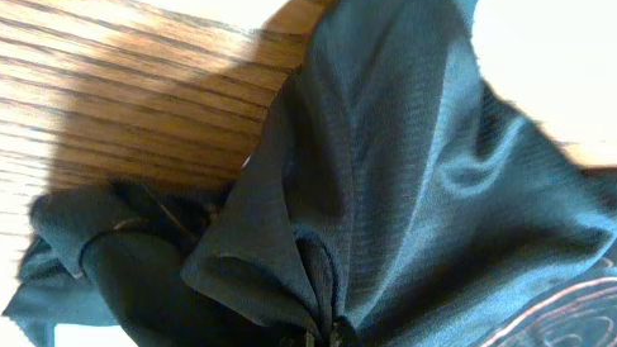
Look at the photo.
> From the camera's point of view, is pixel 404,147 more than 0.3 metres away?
Nope.
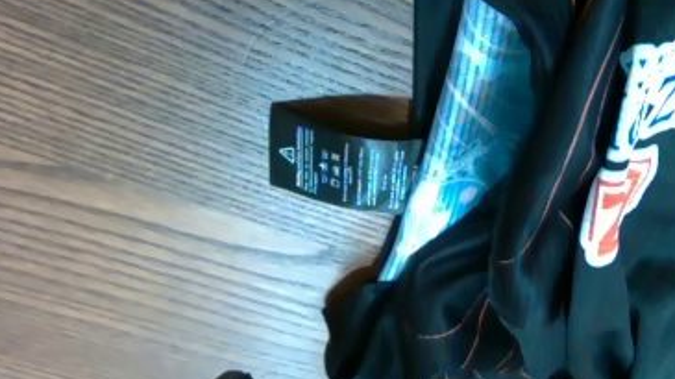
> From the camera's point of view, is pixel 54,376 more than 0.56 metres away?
Nope.
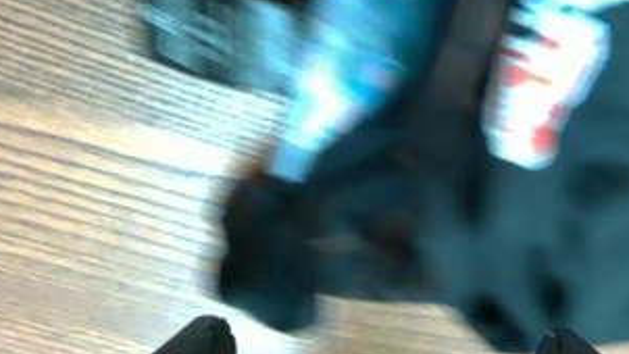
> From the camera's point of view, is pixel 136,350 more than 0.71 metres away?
Nope.
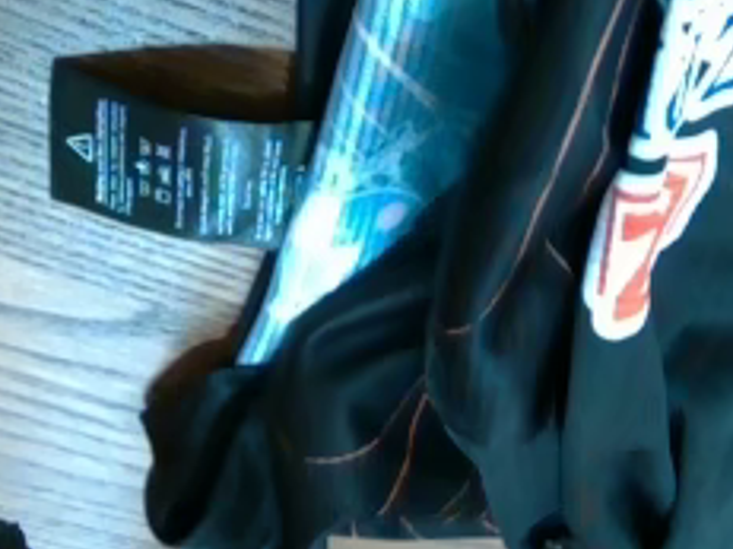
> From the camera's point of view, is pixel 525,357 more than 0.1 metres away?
Yep.
